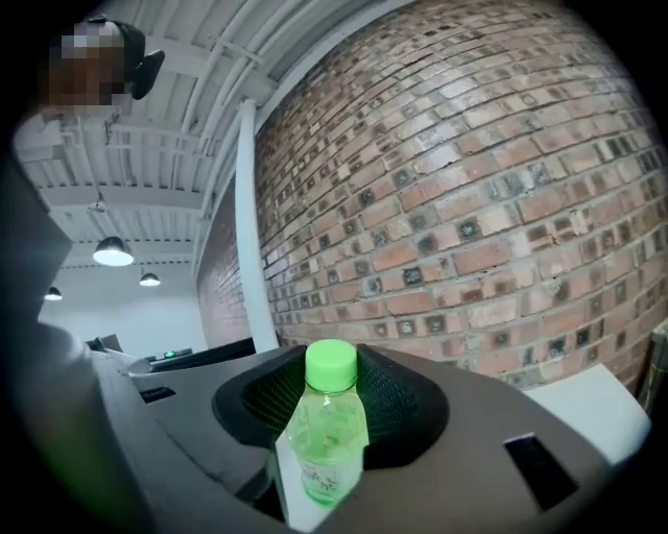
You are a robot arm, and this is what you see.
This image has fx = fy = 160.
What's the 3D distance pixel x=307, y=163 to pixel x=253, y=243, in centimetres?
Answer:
41.9 centimetres
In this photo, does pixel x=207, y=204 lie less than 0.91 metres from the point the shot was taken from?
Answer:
no
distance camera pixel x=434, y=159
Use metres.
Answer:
0.312 metres
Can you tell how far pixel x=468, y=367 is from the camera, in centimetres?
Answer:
27.9 centimetres
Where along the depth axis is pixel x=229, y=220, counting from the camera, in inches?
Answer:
54.2 inches
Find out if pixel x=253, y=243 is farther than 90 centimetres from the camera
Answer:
no
